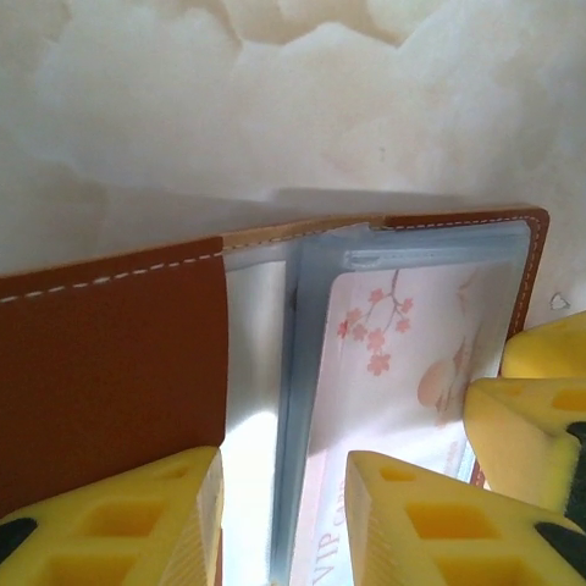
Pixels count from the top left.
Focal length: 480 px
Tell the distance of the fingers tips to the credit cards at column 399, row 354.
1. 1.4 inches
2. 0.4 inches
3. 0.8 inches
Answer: 1
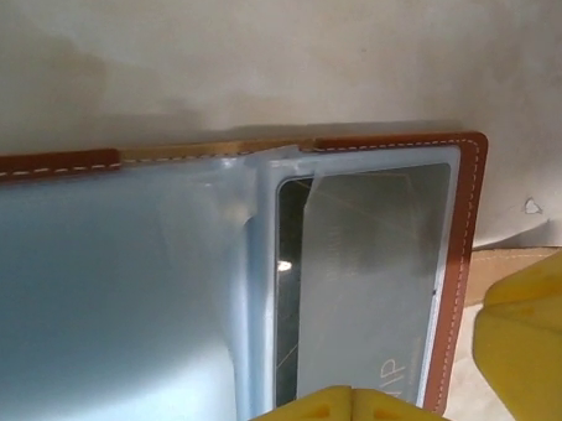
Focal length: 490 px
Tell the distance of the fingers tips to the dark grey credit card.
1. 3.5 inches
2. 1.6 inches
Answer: 2
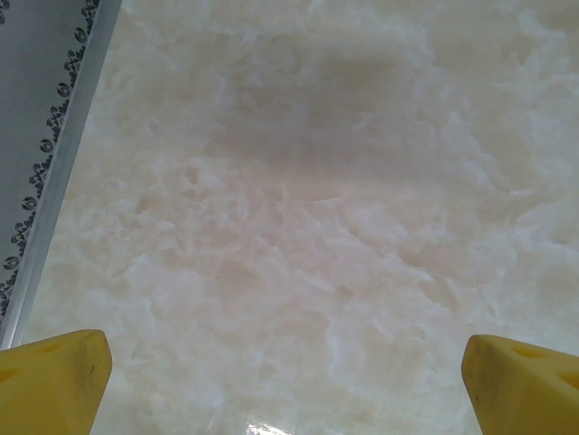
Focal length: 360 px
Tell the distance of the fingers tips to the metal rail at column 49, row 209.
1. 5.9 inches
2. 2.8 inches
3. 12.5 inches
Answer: 3
